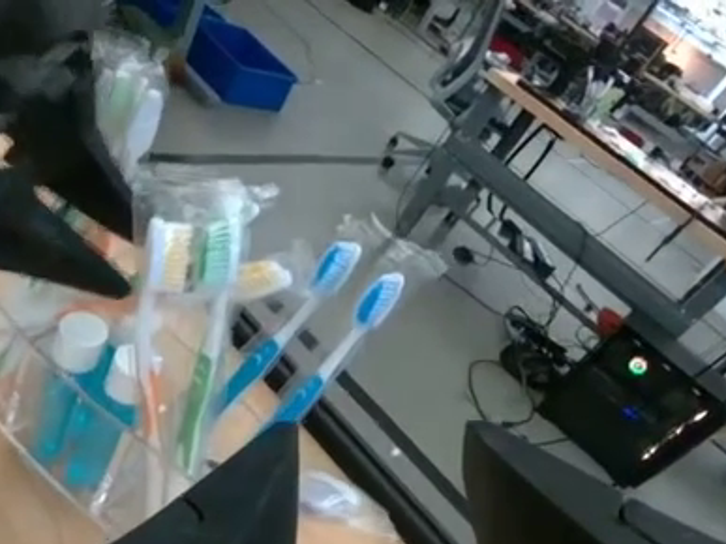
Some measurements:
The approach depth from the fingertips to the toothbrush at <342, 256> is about 183 mm.
